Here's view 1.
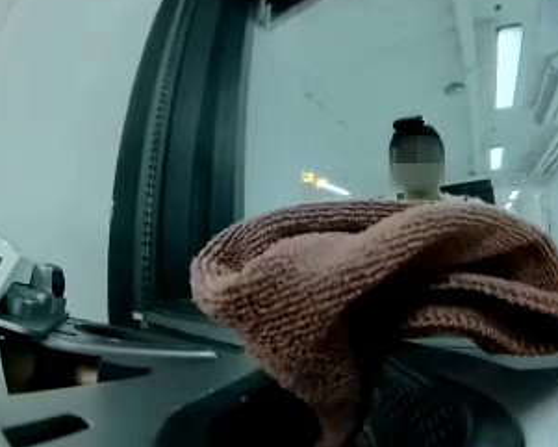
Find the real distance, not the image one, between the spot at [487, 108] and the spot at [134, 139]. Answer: 3480 mm.
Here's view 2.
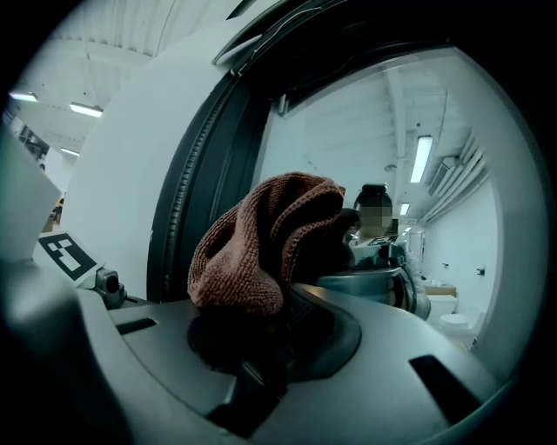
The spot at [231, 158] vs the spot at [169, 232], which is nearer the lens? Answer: The spot at [169, 232].
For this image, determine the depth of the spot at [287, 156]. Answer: 530 mm.
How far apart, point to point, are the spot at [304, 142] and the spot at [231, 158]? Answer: 487 mm.
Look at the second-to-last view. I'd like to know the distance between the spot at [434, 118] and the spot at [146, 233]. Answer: 3468 mm.
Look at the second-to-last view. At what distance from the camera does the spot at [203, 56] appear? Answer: 531 mm.
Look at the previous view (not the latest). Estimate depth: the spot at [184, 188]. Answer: 486 mm.
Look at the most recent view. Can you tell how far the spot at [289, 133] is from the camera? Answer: 551 mm.
